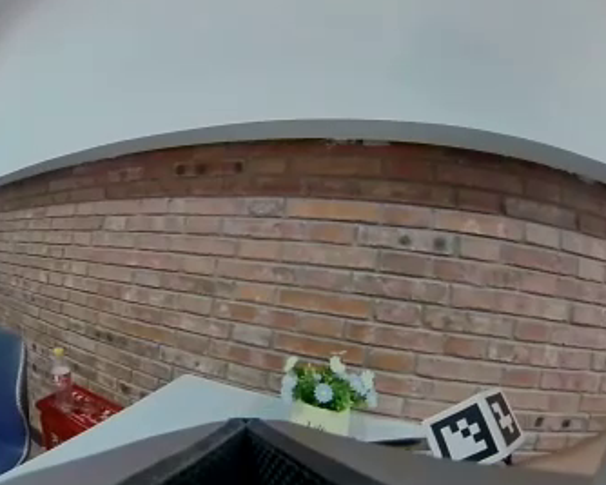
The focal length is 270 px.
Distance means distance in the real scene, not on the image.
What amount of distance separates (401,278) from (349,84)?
45.4 cm

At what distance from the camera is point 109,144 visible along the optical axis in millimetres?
686

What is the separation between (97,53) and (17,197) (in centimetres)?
87.7

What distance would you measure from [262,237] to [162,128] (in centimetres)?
39.8

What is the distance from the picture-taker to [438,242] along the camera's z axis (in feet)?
2.16

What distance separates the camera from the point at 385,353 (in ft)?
2.12

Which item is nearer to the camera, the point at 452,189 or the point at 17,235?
the point at 452,189

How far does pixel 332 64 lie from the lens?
59.7 cm

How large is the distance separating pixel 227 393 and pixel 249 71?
831mm

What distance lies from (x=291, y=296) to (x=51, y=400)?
3.039ft

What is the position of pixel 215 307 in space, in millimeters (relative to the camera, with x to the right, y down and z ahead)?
(-244, 182, 721)

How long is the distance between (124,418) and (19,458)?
0.51 m

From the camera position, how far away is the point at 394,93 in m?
0.57

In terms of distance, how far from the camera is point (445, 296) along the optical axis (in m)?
0.64

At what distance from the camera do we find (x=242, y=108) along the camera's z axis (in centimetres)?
61.9

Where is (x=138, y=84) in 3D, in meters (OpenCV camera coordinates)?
(-0.458, -0.496, 0.684)

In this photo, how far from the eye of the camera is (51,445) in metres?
0.55

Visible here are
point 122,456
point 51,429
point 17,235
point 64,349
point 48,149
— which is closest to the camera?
point 122,456

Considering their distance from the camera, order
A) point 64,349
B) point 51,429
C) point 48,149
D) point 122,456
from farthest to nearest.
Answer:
1. point 64,349
2. point 48,149
3. point 51,429
4. point 122,456

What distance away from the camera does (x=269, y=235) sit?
0.72 meters

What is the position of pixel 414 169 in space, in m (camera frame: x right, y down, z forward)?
(0.277, -0.181, 0.685)

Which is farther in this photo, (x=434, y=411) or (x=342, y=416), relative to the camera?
(x=434, y=411)

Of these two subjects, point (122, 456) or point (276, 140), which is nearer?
point (122, 456)
